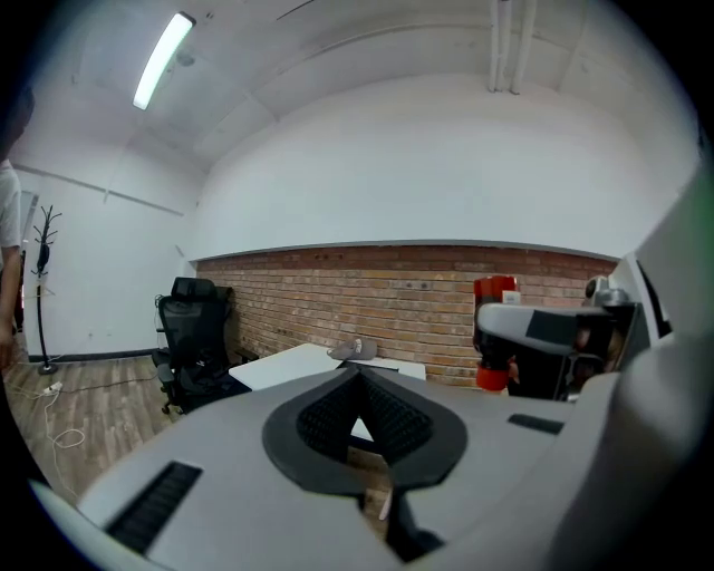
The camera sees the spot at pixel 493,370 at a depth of 0.108m.
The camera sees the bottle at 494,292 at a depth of 0.119m.
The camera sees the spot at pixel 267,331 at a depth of 1.337m.
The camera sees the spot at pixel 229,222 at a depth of 1.483m.
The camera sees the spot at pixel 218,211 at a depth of 1.631m.
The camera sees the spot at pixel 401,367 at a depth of 0.852m.
